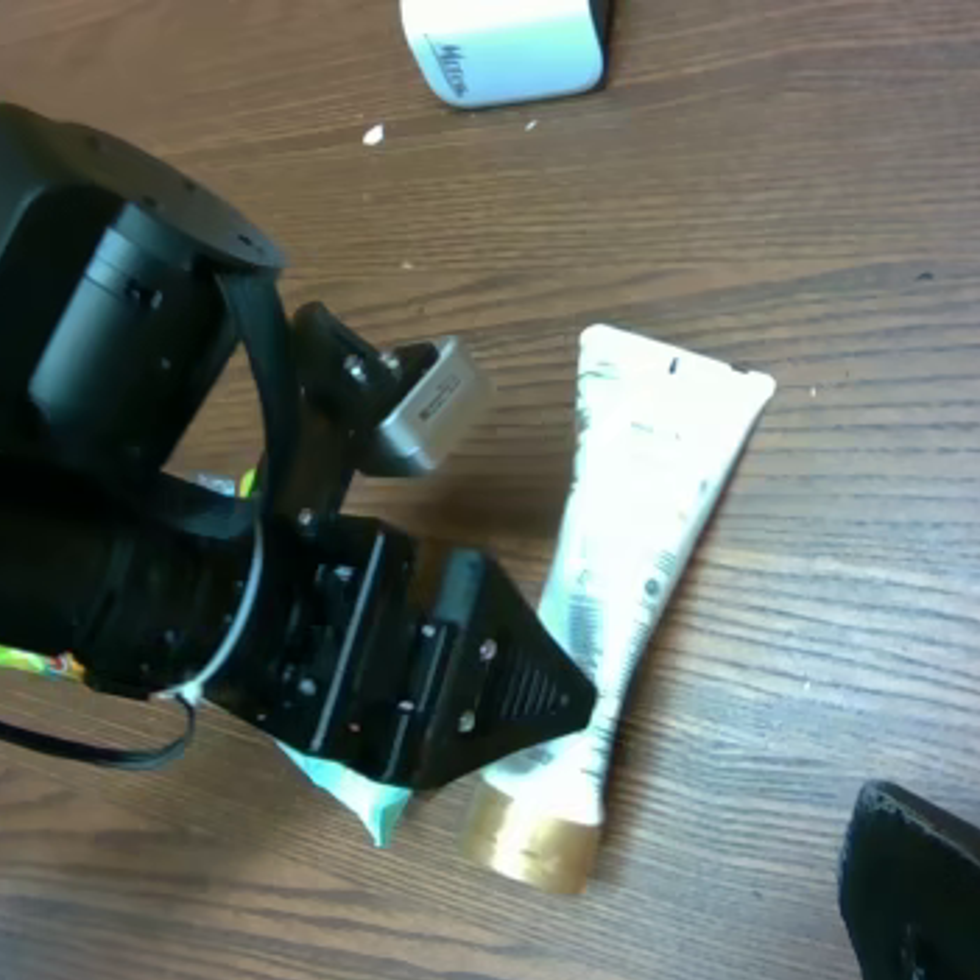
<question>Fingertips: closer than 400 mm to the white tube seen at column 671, row 406? (yes/no)</question>
<answer>yes</answer>
